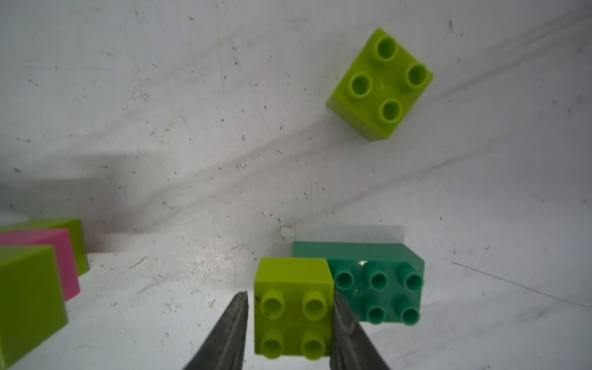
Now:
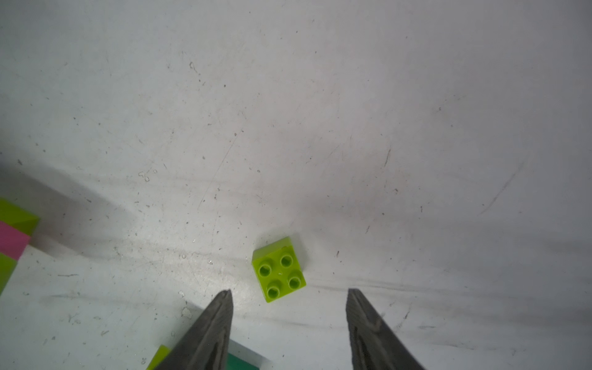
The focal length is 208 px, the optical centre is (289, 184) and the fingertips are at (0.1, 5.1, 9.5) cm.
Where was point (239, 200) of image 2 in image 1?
[268, 44]
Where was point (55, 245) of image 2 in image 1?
[105, 238]
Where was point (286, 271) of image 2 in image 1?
[394, 63]
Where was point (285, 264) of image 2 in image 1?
[386, 53]
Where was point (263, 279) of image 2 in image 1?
[364, 101]
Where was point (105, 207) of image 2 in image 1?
[125, 163]
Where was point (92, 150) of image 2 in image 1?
[70, 104]
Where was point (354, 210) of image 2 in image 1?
out of view
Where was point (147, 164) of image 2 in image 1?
[134, 77]
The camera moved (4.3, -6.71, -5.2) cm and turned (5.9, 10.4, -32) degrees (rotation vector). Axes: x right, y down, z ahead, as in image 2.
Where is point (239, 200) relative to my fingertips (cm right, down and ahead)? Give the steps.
Same point in image 1: (268, 44)
Lens distortion: small
Corrected for the turn = (268, 44) rotated by (-5.9, -10.4, 32) degrees = (302, 72)
Parallax in y = 72 - 200 = -128 px
Pixels from centre = 72 - 184 = -112 px
Depth = (focal length * move down - pixels from centre * move ahead) / parallax = (208 * (-6.71) - (-112) * (-5.2)) / (-128) = (-1395.68 - 582.4) / (-128) = -1978.08 / (-128) = 15.5 cm
Right of the camera = (x - centre x) * depth / focal length = (239 - 289) * 15.5 / 208 = -3.7 cm
Down from the camera = (y - centre y) * depth / focal length = (200 - 184) * 15.5 / 208 = 1.2 cm
Offset = (right, down, depth) - fingertips = (-3.7, 1.2, 15.5) - (0.1, 5.1, 9.5) = (-3.8, -3.9, 6.0) cm
Would the fingertips close on that exact spot? no
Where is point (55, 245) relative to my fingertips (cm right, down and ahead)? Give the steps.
Same point in image 1: (105, 238)
Lens distortion: small
Corrected for the turn = (105, 238) rotated by (-5.9, -10.4, 32) degrees = (16, 131)
Parallax in y = 131 - 245 = -114 px
Pixels from centre = 131 - 184 = -53 px
Depth = (focal length * move down - pixels from centre * move ahead) / parallax = (208 * (-6.71) - (-53) * (-5.2)) / (-114) = (-1395.68 - 275.6) / (-114) = -1671.28 / (-114) = 14.7 cm
Right of the camera ~ -16.7 cm
Down from the camera ~ 4.0 cm
Offset = (right, down, depth) - fingertips = (-16.7, 4.0, 14.7) - (0.1, 5.1, 9.5) = (-16.8, -1.1, 5.2) cm
Would the fingertips close on that exact spot? no
